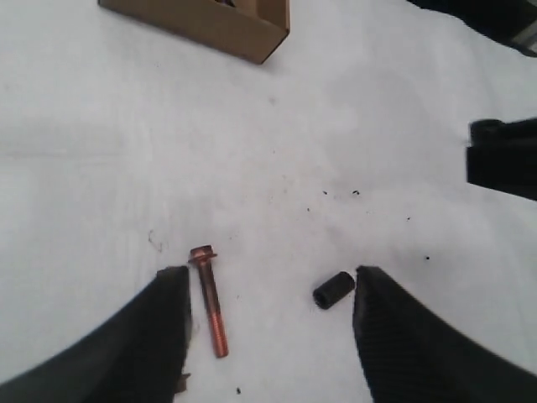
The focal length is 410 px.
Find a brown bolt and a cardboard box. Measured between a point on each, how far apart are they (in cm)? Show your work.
Brown bolt: at (202, 255), depth: about 28.9 cm
Cardboard box: at (248, 29), depth: about 36.3 cm
Gap across the image: about 18.7 cm
Depth gap = 36.3 - 28.9 = 7.4 cm
Distance = sqrt(gap across the image^2 + depth gap^2) = sqrt(18.7^2 + 7.4^2) = 20.1 cm
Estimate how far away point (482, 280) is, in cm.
46.6
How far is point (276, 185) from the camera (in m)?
0.365
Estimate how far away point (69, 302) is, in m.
0.252
